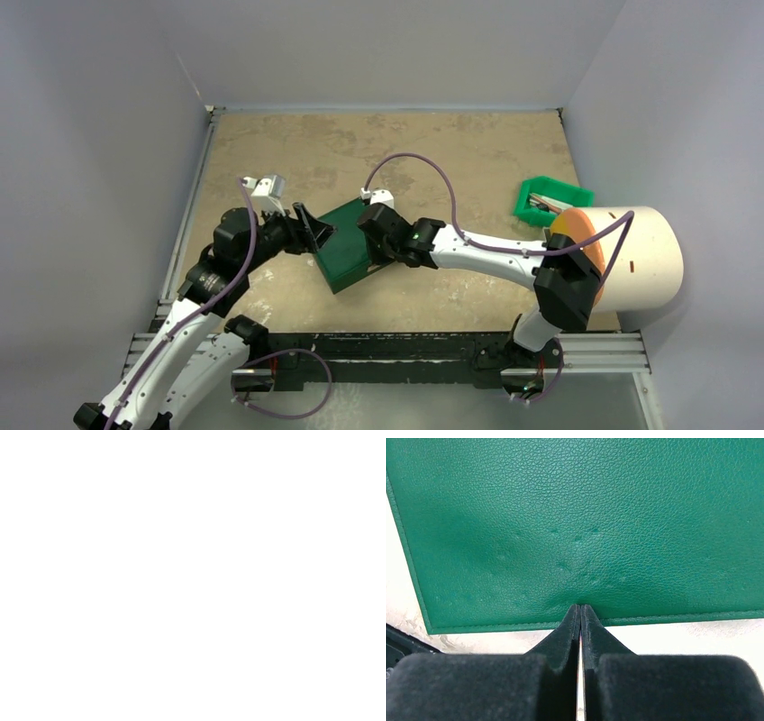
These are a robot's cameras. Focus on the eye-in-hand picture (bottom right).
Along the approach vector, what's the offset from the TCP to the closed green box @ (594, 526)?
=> 2.7 centimetres
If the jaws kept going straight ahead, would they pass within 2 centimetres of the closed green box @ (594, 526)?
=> no
